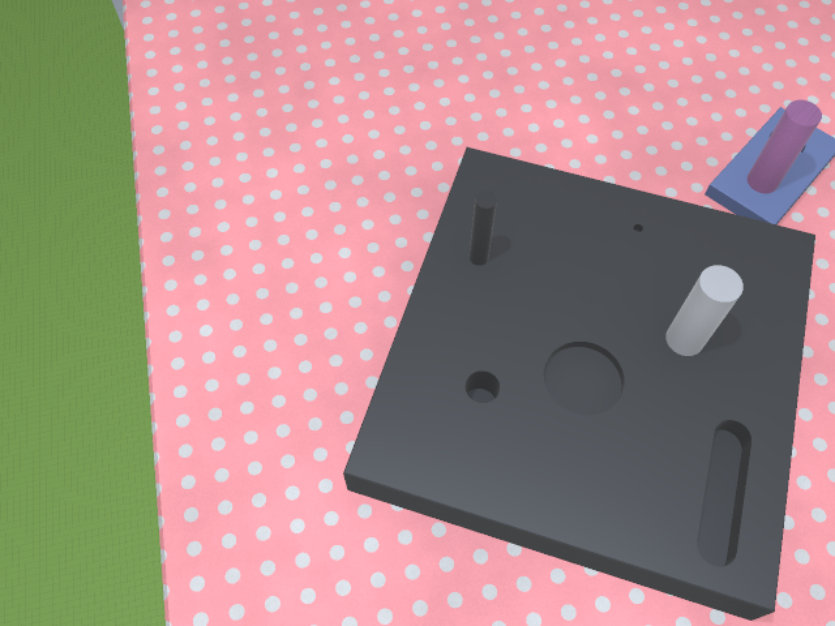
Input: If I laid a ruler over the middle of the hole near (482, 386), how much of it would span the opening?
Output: 14 mm.
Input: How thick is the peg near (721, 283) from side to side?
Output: 16 mm.
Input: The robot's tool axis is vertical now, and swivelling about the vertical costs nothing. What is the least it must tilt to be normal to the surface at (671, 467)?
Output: 0°.
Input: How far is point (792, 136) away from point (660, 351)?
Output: 116 mm.
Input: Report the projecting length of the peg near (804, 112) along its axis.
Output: 48 mm.
